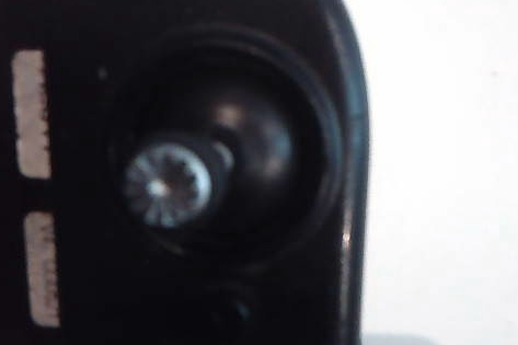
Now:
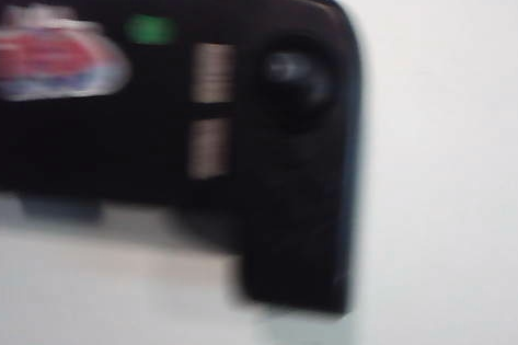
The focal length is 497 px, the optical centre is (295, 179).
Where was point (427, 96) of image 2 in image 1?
[470, 114]
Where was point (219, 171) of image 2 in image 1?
[72, 325]
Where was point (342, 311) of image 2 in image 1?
out of view
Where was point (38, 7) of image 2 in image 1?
out of view
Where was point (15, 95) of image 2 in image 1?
out of view
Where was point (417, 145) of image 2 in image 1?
[453, 200]
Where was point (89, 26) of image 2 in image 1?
out of view
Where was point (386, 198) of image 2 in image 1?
[399, 292]
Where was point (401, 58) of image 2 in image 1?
[418, 43]
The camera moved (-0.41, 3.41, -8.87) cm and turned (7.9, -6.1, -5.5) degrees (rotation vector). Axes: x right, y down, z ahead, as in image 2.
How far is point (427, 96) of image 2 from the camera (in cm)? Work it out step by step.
In image 1: (470, 114)
Lens distortion: small
With the camera's turn undone = (470, 114) rotated by (-7.9, 6.1, 5.5) degrees = (533, 202)
Disparity in x = 533 - 427 = 106 px
Pixels from centre = 533 - 295 = 238 px
Depth = (focal length * move right - pixels from centre * move ahead) / disparity = (497 * (-0.41) - 238 * (-8.87)) / 106 = (-203.77 - (-2111.06)) / 106 = 1907.29 / 106 = 18.0 cm
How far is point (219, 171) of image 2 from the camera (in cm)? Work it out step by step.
In image 1: (72, 325)
Lens distortion: small
With the camera's turn undone = (72, 325) rotated by (-7.9, 6.1, 5.5) degrees = (108, 375)
Disparity in y = 375 - 171 = 204 px
Pixels from centre = 375 - 179 = 196 px
Depth = (focal length * move down - pixels from centre * move ahead) / disparity = (497 * 3.41 - 196 * (-8.87)) / 204 = (1694.77 - (-1738.52)) / 204 = 3433.29 / 204 = 16.8 cm
